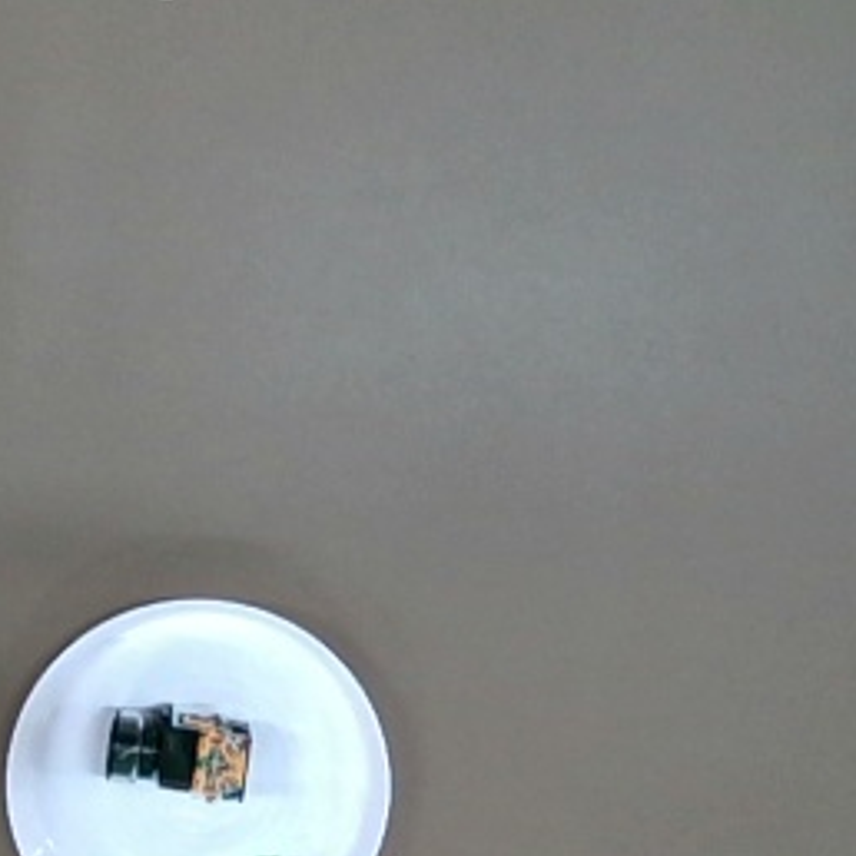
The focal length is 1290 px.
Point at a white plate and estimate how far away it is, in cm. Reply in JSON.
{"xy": [101, 844], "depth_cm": 63.3}
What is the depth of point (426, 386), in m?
0.61
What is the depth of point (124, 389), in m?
0.61
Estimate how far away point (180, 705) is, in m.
0.63
